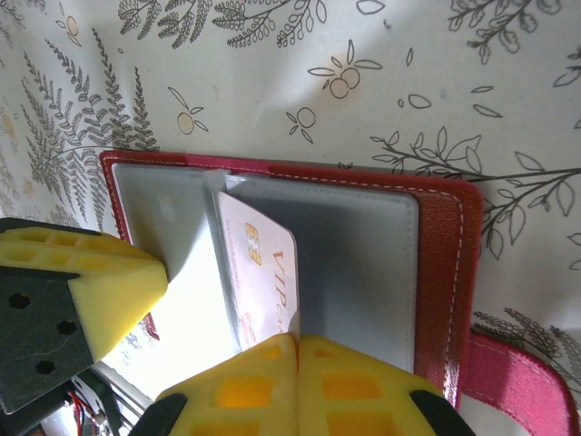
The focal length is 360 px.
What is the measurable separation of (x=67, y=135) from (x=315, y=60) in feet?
0.517

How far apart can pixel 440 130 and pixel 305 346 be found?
0.190ft

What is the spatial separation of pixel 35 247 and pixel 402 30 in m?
0.144

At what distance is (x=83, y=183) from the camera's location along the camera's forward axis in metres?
0.194

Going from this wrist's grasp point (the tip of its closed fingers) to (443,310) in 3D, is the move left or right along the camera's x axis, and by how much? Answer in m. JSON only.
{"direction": "right", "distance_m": 0.037}

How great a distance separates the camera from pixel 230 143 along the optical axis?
11.8 cm

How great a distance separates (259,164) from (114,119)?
84mm

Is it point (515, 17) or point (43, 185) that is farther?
point (43, 185)

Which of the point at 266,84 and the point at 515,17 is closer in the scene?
the point at 515,17

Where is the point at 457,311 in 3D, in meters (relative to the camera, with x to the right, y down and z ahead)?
(0.041, 0.023, 0.087)

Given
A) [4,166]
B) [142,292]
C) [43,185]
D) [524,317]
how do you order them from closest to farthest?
[524,317] → [142,292] → [43,185] → [4,166]

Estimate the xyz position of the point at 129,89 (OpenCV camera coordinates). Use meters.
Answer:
(-0.065, -0.051, 0.140)

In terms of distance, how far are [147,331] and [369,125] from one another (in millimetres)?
192

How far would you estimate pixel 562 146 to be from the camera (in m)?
0.067

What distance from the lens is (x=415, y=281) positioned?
0.091m

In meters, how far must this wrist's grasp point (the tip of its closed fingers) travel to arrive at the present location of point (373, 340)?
0.025

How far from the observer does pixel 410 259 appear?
8.9 centimetres

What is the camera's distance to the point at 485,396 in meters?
0.094

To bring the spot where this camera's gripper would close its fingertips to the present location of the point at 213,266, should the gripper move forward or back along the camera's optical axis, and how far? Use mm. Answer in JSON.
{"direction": "forward", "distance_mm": 44}

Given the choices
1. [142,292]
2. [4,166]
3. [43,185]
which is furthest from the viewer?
[4,166]

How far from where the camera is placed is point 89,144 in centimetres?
17.5

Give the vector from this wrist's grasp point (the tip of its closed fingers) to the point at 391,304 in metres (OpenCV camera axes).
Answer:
(0.026, -0.012, 0.004)

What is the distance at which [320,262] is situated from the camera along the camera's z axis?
4.20 inches

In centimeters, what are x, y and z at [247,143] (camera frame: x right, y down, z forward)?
(-1.5, -2.4, 11.4)

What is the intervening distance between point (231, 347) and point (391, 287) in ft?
0.287

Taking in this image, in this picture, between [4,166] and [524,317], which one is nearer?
[524,317]

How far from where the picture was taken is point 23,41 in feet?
0.579
